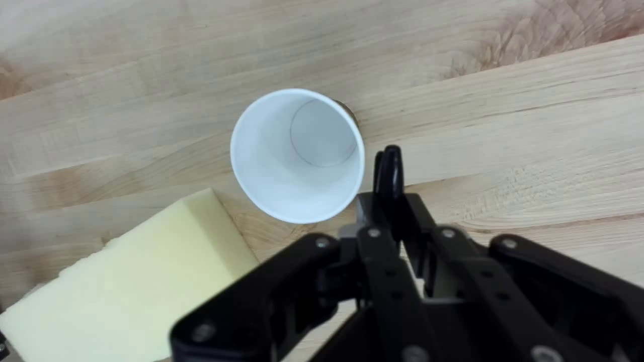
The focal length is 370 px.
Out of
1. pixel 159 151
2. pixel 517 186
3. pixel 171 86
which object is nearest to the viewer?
pixel 517 186

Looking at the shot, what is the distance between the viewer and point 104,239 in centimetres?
42.5

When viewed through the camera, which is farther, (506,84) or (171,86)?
(171,86)

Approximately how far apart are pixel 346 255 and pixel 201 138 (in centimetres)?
28.2

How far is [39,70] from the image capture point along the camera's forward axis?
375mm

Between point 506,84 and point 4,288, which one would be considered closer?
point 506,84

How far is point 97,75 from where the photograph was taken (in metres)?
0.36

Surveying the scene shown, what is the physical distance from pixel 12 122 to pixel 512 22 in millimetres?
501

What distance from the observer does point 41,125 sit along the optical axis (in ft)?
1.30

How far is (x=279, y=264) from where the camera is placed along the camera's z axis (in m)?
0.11

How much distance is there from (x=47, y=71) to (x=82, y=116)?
5.4 centimetres

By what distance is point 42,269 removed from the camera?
45.8cm

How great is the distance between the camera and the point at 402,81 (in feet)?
1.03

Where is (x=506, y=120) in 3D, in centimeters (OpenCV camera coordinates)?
(15.2, -5.1, 30.8)

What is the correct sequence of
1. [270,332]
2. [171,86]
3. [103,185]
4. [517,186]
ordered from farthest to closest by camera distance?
1. [103,185]
2. [171,86]
3. [517,186]
4. [270,332]

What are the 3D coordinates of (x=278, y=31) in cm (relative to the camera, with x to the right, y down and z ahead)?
(-3.9, -13.1, 32.0)

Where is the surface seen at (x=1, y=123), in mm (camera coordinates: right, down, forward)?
(-352, -64, 403)

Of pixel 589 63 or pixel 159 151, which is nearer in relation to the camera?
pixel 589 63

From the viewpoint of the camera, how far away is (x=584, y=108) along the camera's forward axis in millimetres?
294

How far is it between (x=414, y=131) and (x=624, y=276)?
22.7 centimetres

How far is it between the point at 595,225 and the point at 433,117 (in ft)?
0.55

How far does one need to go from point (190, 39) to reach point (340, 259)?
0.967 ft

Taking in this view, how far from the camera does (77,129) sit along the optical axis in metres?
0.39
